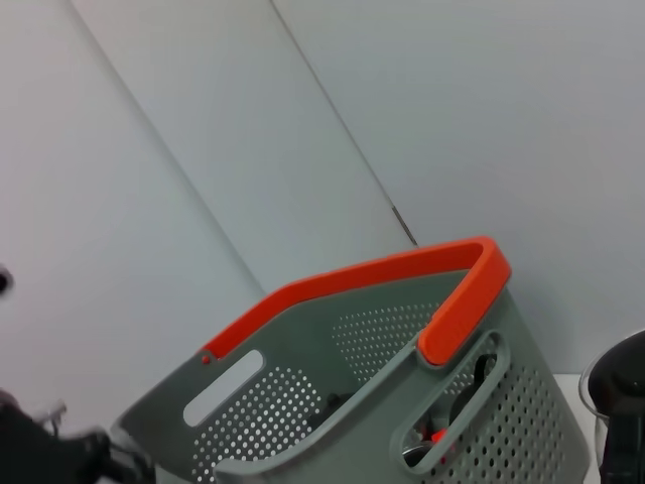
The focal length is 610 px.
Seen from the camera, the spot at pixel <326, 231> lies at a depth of 73.2 cm.
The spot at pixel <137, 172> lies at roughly 88.0 cm from the camera.
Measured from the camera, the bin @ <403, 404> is 36.1 cm away.
